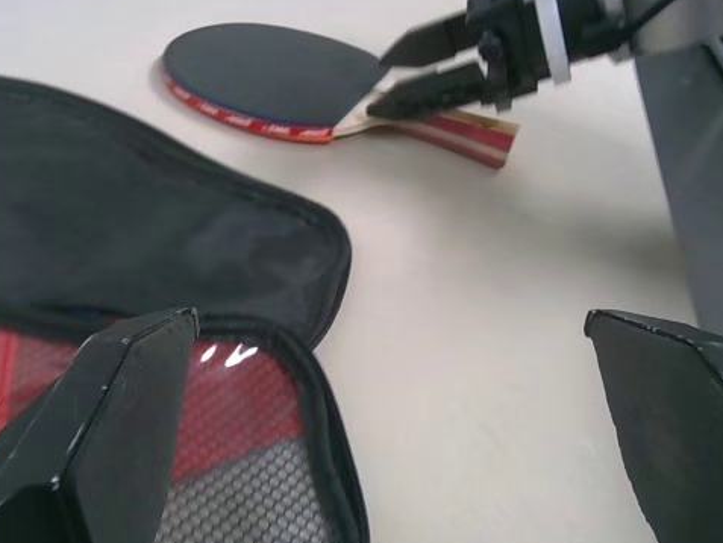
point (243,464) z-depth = 204 mm
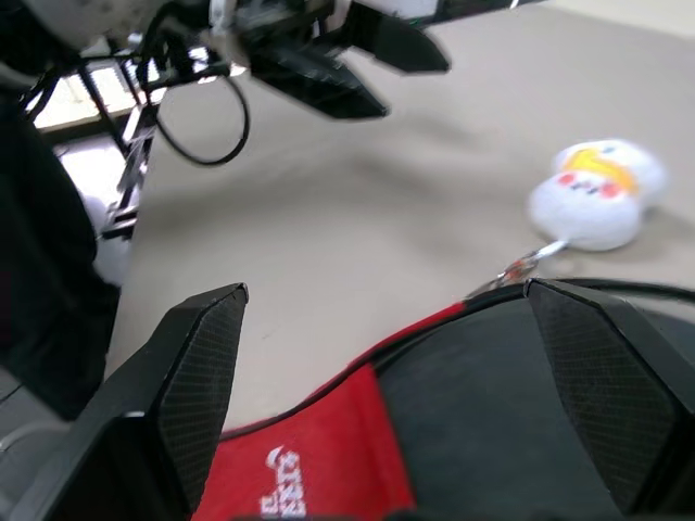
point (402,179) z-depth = 307 mm
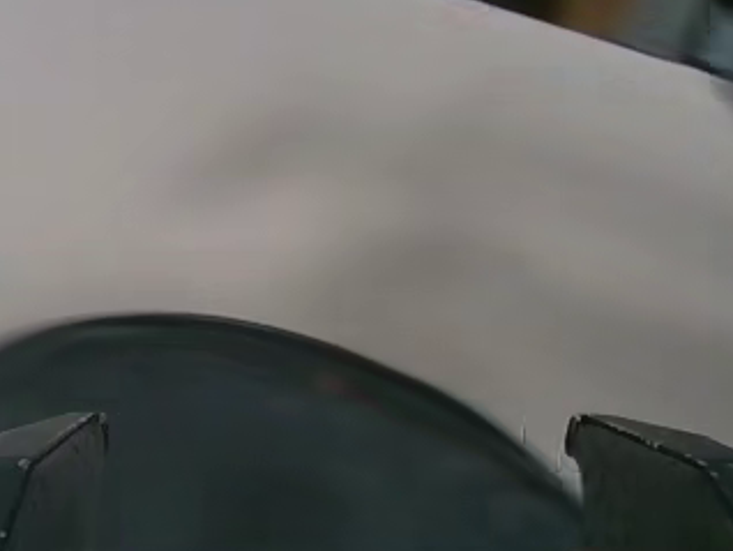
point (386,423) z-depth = 246 mm
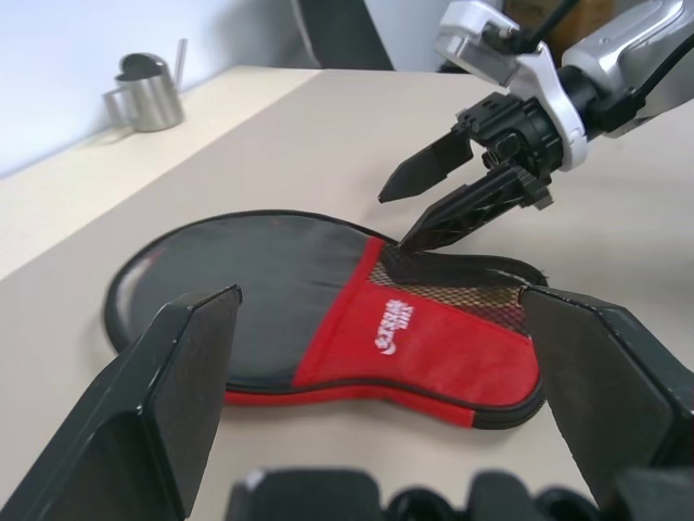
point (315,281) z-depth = 290 mm
